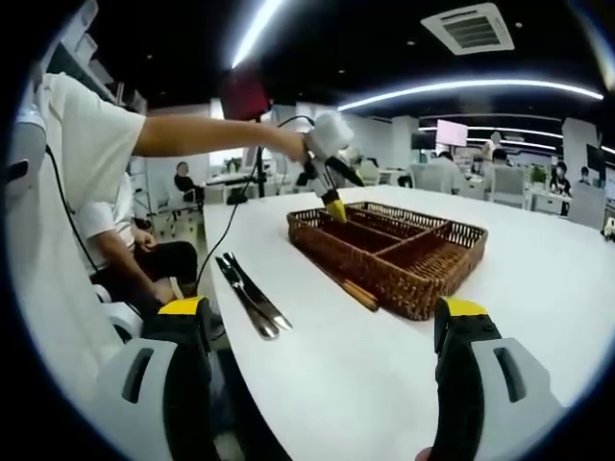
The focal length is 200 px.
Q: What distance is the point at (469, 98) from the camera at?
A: 272.9 cm, roughly.
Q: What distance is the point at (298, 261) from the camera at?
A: 33.3 cm, roughly.
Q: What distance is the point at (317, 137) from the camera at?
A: 35.8 cm, roughly.
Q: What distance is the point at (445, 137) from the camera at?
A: 221.6 cm, roughly.
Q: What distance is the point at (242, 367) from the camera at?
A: 12.8 cm, roughly.
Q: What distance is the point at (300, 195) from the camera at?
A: 105.2 cm, roughly.
